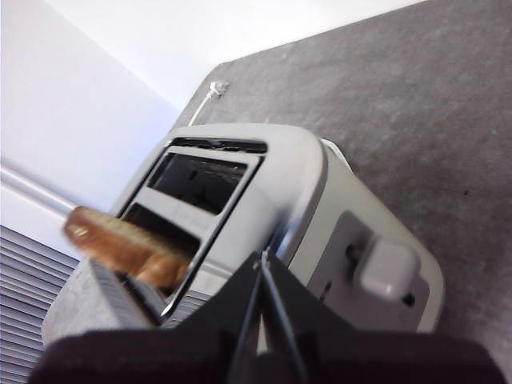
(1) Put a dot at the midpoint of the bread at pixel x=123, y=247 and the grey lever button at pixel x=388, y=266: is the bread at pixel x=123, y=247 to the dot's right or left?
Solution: left
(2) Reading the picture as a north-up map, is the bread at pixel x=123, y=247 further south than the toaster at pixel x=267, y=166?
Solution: yes
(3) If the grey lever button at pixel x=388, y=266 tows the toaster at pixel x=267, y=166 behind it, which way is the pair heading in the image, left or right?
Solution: right
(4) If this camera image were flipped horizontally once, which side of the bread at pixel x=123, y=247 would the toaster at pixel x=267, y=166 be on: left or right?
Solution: left
